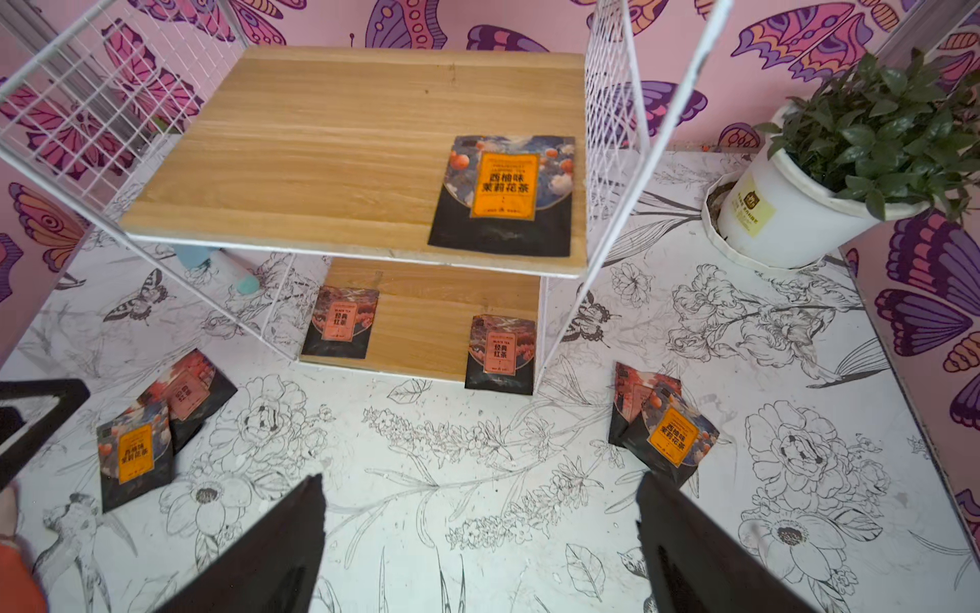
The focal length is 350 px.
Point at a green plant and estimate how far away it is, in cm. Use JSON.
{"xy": [883, 139], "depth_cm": 30.7}
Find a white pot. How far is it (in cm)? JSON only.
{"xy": [784, 220], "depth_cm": 40.1}
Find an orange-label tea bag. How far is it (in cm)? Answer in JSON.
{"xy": [342, 315], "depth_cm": 43.9}
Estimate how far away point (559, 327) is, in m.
0.447
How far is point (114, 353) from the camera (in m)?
0.445
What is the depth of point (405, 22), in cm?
47.8
